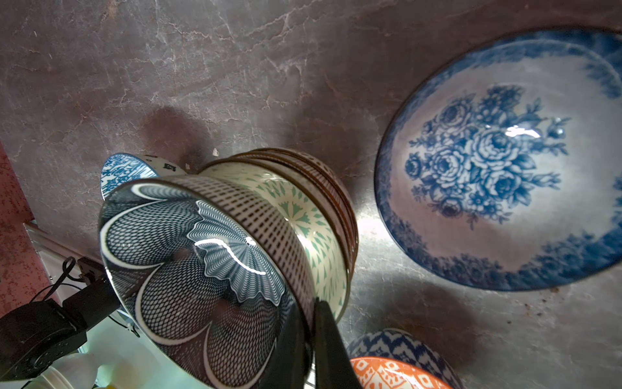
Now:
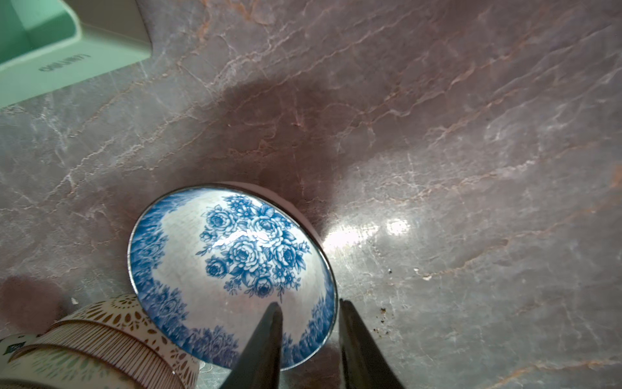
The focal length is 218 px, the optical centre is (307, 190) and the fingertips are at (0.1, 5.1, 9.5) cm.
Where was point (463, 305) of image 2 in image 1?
out of view
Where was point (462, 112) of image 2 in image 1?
out of view
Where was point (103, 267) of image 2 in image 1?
[264, 128]
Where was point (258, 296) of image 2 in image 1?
[441, 214]
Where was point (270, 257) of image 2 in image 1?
[474, 180]
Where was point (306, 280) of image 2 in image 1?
[526, 216]
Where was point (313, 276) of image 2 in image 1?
[547, 214]
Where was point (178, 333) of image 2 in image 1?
[385, 207]
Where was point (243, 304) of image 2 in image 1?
[426, 215]
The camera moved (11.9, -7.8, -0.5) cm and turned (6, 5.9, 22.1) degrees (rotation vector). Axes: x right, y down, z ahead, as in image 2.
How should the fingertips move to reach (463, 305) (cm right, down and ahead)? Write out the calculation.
In image 1: out of view, so can't triangulate
Estimated depth ≈ 17.0 cm
Right of the camera ≈ 12.2 cm
Down from the camera ≈ 8.4 cm
Offset = (right, down, depth) - fingertips = (12.2, 8.4, 17.0) - (0.1, 5.1, 9.5) = (12.1, 3.3, 7.5) cm
If I closed now, would that point be between the fingertips? no
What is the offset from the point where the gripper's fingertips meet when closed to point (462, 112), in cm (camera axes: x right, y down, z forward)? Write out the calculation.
In image 1: out of view, so can't triangulate
Estimated depth ≈ 12.8 cm
Right of the camera ≈ 9.1 cm
Down from the camera ≈ -4.3 cm
Offset = (right, down, depth) - fingertips = (9.1, -4.3, 12.8) - (0.1, 5.1, 9.5) = (9.0, -9.4, 3.3) cm
If I closed now, would that point be between the fingertips? no
